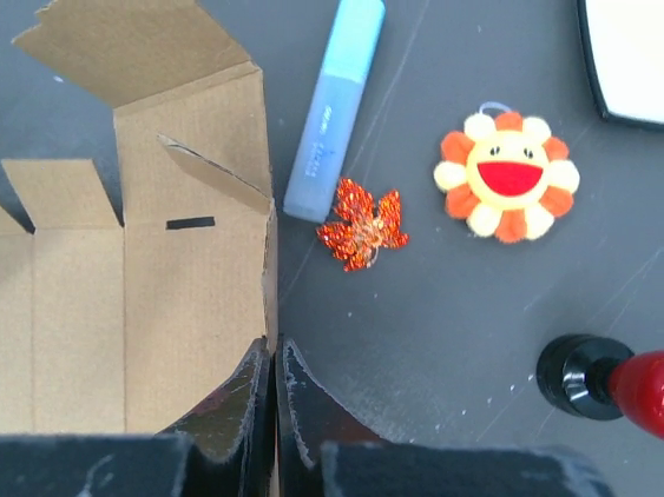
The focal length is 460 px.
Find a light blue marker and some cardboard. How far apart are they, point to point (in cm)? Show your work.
Light blue marker: pixel (316, 170), depth: about 22.9 cm
Cardboard: pixel (93, 323), depth: about 22.1 cm
Gap across the image: about 13.1 cm
Depth gap = 22.9 - 22.1 = 0.8 cm
Total distance = sqrt(gap across the image^2 + depth gap^2) = sqrt(13.1^2 + 0.8^2) = 13.1 cm
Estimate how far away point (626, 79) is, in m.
0.221
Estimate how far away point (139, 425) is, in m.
0.218
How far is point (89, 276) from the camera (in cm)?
22.2
